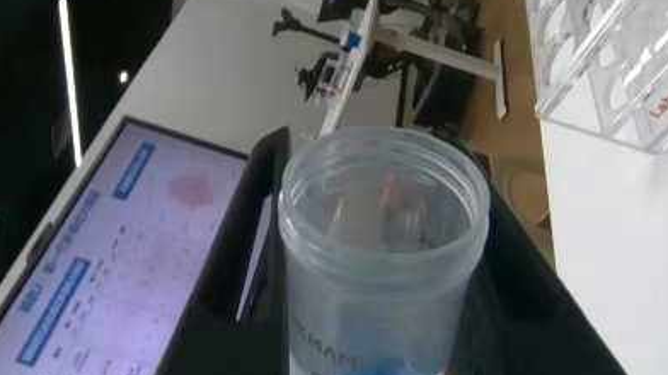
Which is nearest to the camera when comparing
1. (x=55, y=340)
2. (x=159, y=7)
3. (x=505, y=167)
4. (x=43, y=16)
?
(x=505, y=167)

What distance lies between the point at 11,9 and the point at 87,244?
2.36 metres

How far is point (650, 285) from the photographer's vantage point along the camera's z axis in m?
0.28

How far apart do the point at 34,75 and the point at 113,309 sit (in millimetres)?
2804

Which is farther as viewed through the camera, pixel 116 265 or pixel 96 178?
pixel 96 178

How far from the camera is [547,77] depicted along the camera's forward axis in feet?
1.02

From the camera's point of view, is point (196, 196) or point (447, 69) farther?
point (196, 196)

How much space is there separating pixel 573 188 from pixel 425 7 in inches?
138.66

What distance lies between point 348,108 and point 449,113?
164.6cm

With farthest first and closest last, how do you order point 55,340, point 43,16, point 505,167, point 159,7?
point 159,7 → point 43,16 → point 55,340 → point 505,167

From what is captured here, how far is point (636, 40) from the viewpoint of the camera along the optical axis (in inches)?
12.78

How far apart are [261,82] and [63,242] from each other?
73.72 inches

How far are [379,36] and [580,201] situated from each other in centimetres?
227.0

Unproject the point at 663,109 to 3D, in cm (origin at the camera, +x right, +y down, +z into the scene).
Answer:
(17.2, -4.1, 29.1)

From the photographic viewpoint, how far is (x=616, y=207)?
0.32 meters

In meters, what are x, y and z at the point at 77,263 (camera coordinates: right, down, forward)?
(-1.298, 0.383, 2.736)

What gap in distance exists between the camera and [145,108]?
142.20 inches

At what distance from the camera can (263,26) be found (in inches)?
174.83

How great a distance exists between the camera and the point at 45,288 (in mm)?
2612

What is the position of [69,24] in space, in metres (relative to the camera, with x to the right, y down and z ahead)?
(-2.304, -1.415, 4.637)

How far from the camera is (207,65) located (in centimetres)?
400.6

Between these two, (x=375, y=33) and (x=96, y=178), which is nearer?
(x=375, y=33)

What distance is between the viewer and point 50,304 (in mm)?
2579
